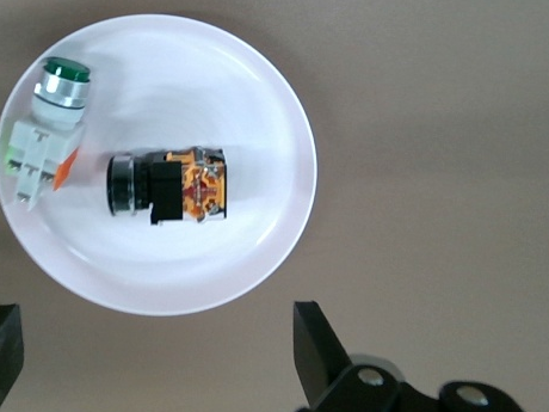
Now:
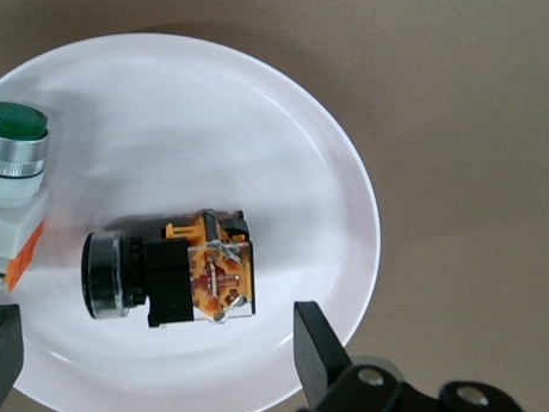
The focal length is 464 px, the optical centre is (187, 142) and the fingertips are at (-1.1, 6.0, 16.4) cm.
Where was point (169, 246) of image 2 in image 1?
[168, 165]
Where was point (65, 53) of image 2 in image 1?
[104, 25]
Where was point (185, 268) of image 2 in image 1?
[179, 180]
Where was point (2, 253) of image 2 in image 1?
[54, 159]
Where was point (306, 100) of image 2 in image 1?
[270, 71]
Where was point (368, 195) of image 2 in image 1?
[310, 143]
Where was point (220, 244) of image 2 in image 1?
[204, 163]
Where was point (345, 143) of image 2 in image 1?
[296, 103]
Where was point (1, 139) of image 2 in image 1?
[61, 79]
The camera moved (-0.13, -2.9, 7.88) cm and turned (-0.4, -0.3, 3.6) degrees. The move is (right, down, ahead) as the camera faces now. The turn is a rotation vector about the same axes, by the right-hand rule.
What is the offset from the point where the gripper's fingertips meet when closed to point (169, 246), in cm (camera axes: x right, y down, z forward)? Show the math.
In image 1: (168, 165)
Lens distortion: small
Without the rotation = (168, 165) rotated by (0.4, 0.3, -3.6) degrees = (172, 163)
Shift in y = 163 - 246 = -83 px
Pixels from centre = 163 - 142 = 21 px
Depth = (focal length × move down - pixels from centre × move ahead) / shift = (464 × (-2.9) - 21 × 7.88) / (-83) = (-1345.6 - 165.48) / (-83) = -1511.08 / (-83) = 18.2 cm
Right of the camera = (x - centre x) × depth / focal length = (169 - 187) × 18.2 / 464 = -0.7 cm
Down from the camera = (y - centre y) × depth / focal length = (246 - 142) × 18.2 / 464 = 4.1 cm
Offset = (right, down, depth) - fingertips = (-0.7, 4.1, 18.2) - (-1.1, 6.0, 16.4) = (0.4, -1.9, 1.8) cm
Between the fingers? no
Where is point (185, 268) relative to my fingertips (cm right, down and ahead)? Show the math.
In image 1: (179, 180)
Lens distortion: small
Without the rotation = (179, 180) rotated by (0.4, 0.3, -3.6) degrees = (184, 177)
Shift in y = 177 - 268 = -91 px
Pixels from centre = 177 - 142 = 35 px
Depth = (focal length × move down - pixels from centre × move ahead) / shift = (464 × (-2.9) - 35 × 7.88) / (-91) = (-1345.6 - 275.8) / (-91) = -1621.4 / (-91) = 17.8 cm
Right of the camera = (x - centre x) × depth / focal length = (185 - 187) × 17.8 / 464 = -0.1 cm
Down from the camera = (y - centre y) × depth / focal length = (268 - 142) × 17.8 / 464 = 4.8 cm
Offset = (right, down, depth) - fingertips = (-0.1, 4.8, 17.8) - (-1.1, 6.0, 16.4) = (1.0, -1.2, 1.4) cm
Between the fingers? no
